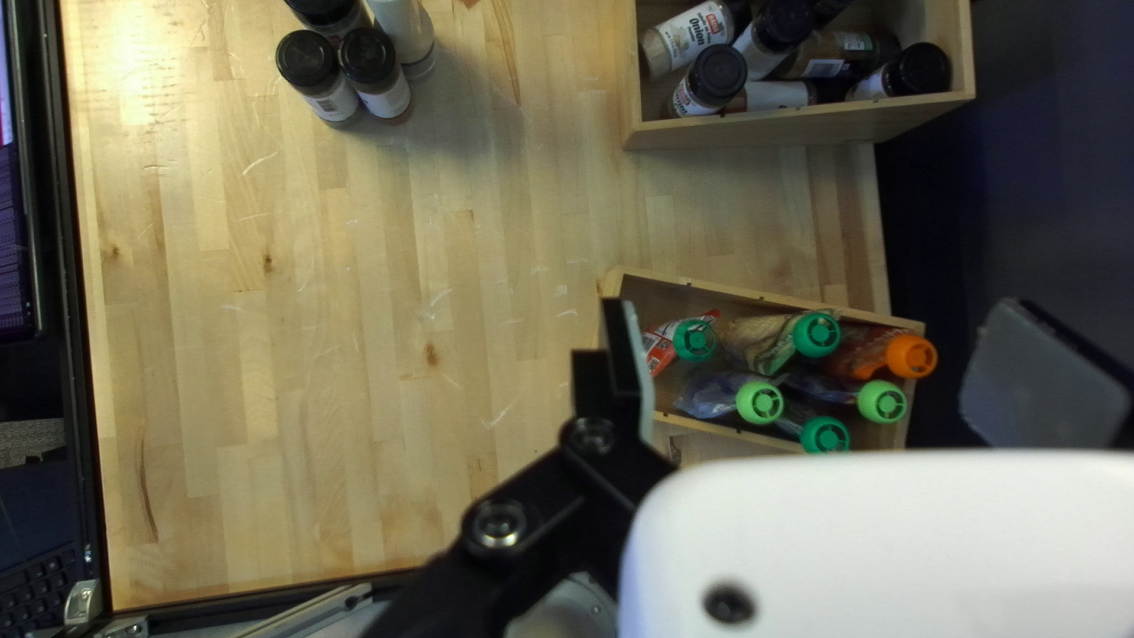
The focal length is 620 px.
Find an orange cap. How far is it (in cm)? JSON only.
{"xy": [911, 357], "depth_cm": 45.1}
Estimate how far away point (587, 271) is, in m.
0.604
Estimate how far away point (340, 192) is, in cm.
58.5
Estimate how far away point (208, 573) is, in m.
0.569
